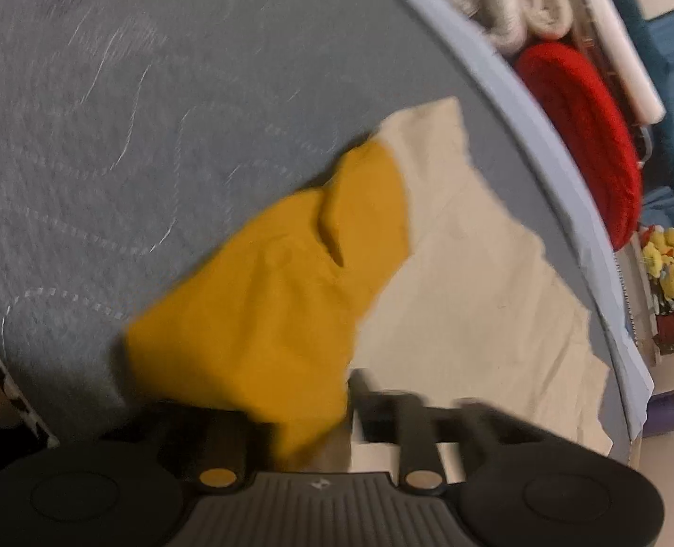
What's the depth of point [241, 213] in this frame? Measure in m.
0.207 metres
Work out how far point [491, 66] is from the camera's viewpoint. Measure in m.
0.564 metres
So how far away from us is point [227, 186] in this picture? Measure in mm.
207 millimetres
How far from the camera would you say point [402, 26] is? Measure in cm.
47.0 centimetres
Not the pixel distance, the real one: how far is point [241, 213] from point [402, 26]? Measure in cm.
49.1 centimetres
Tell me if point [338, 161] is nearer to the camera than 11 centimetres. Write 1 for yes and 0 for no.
0
